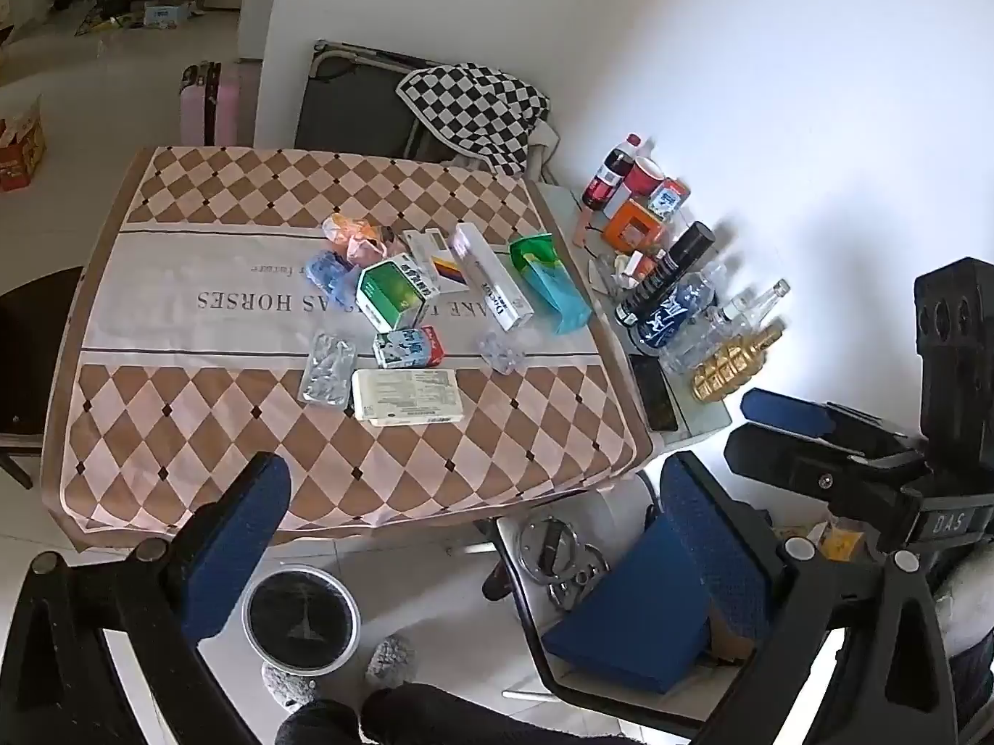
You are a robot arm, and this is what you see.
What's the camera depth reading for the blue box at (638, 619), in centimeters?
=> About 60.6 centimetres
